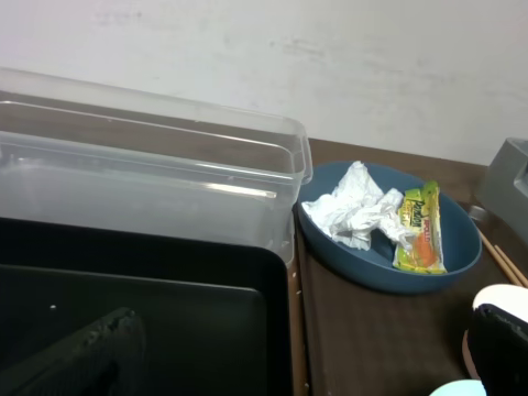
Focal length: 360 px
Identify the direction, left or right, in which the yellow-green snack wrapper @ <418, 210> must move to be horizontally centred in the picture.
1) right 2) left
2)
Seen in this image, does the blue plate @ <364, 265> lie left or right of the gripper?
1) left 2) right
2)
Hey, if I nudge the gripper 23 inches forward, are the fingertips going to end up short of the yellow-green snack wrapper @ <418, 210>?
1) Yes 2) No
2)
